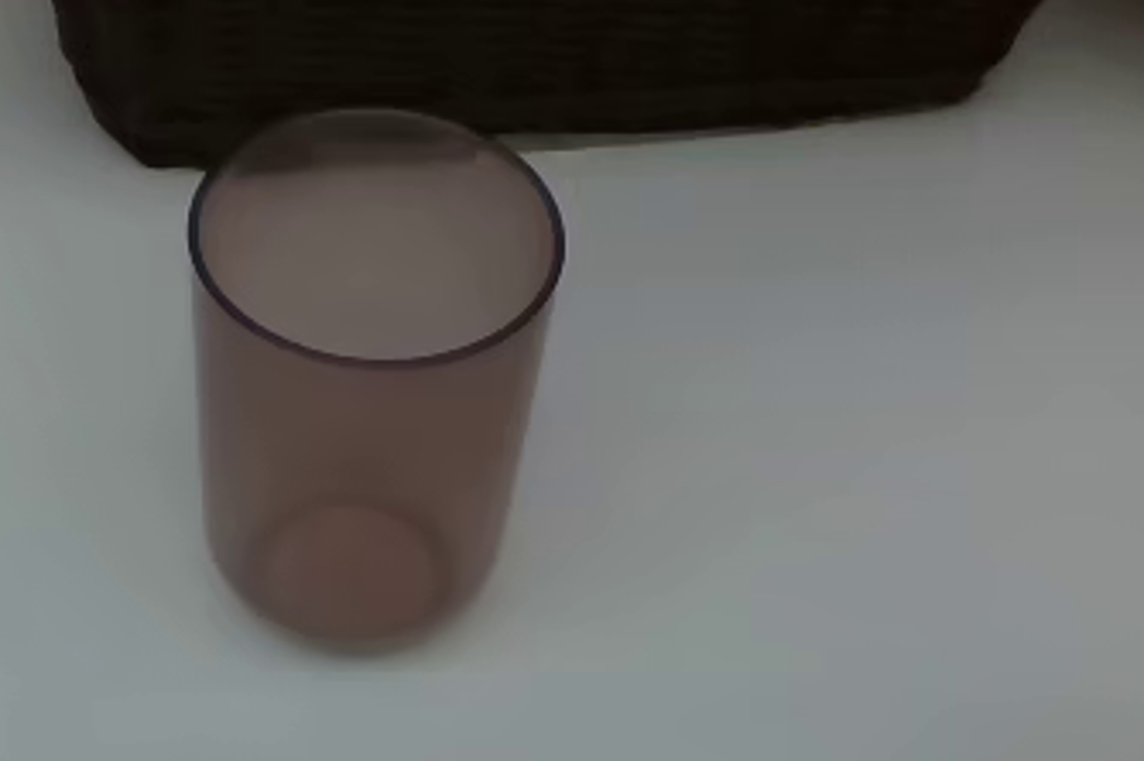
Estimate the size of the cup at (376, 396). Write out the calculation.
Real span ≈ 10.6 cm
Endpoints: (376, 111), (376, 646)
Apparent span = 646 - 111 = 535 px
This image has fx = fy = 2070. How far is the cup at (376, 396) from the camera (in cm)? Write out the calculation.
Distance from the camera = focal length * real span / apparent span = 2070 * 10.6 / 535 = 41.0 cm
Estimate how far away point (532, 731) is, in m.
0.42
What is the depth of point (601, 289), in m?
0.51
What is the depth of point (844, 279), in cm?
51.1
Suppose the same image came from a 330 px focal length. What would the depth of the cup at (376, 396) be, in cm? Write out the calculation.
Distance from the camera = focal length * real span / apparent span = 330 * 10.6 / 535 = 6.5 cm
